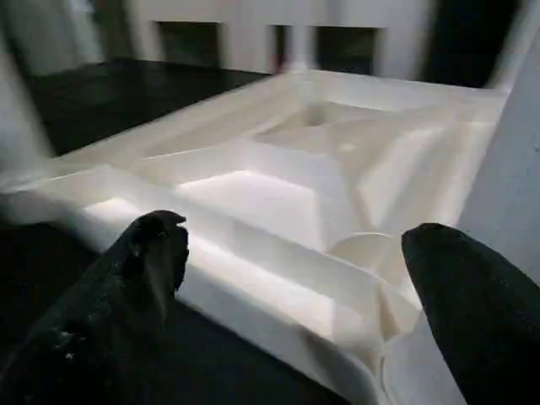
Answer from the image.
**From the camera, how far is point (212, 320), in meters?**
0.220 meters

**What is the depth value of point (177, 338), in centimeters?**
20.9 centimeters

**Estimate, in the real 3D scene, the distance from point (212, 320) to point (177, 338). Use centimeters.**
2.4 centimeters

